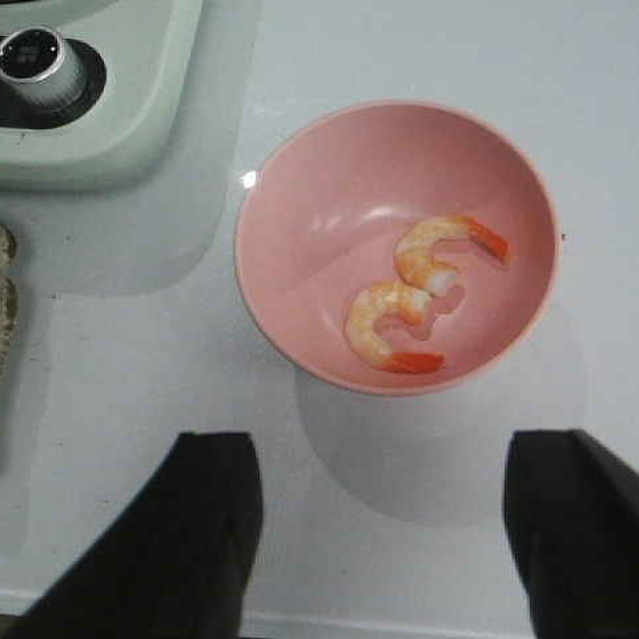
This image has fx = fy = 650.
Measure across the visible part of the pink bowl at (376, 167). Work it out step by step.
Real size ≈ 13.6 cm
Edges: (273, 343), (519, 152)
Apparent size = √((519 − 273)² + (343 − 152)²) = 311 px
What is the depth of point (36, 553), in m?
0.29
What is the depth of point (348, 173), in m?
0.32
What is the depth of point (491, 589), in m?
0.28
